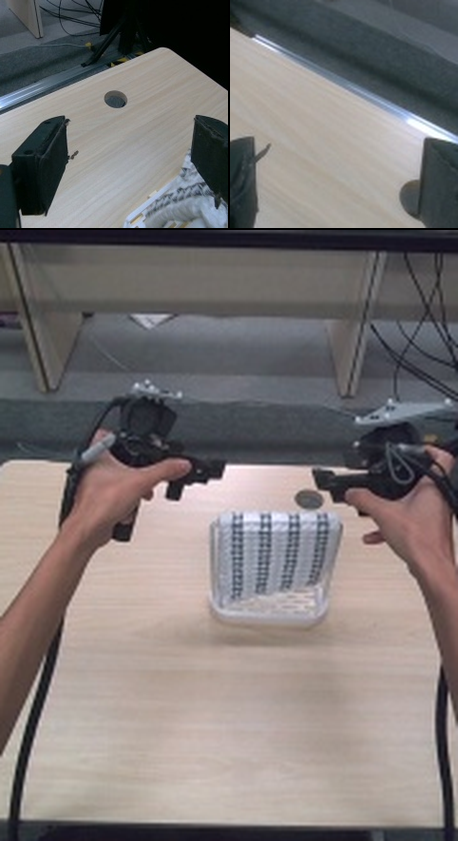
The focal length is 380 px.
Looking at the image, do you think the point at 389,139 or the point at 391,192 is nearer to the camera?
the point at 391,192

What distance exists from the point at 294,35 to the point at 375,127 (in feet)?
4.058

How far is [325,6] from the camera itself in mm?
1779

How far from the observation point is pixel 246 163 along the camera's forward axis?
3.39 inches

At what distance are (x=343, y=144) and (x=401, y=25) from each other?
142.9 cm

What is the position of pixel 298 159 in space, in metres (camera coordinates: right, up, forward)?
(-0.049, -0.049, 0.395)

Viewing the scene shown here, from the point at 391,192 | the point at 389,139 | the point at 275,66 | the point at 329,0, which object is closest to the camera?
the point at 391,192

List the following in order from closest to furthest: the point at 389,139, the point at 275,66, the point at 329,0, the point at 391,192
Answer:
1. the point at 391,192
2. the point at 389,139
3. the point at 275,66
4. the point at 329,0

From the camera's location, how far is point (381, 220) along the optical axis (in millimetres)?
361

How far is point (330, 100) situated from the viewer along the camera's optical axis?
1.521ft

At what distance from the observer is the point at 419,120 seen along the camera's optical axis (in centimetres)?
134.3

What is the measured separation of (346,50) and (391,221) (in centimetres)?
126.9

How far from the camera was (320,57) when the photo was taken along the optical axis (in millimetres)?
1529

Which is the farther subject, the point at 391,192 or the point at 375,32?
the point at 375,32

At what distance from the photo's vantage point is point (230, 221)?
0.228 feet

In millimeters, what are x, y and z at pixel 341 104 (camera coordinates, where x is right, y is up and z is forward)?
(-4, 11, 462)

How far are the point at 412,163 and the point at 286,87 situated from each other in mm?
178

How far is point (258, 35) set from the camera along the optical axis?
1.575 meters

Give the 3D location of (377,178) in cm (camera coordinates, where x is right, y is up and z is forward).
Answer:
(3.4, -6.8, 39.4)

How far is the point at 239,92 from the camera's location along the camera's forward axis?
45.0 centimetres

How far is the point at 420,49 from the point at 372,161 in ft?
4.316

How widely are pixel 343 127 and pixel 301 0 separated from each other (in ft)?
4.814
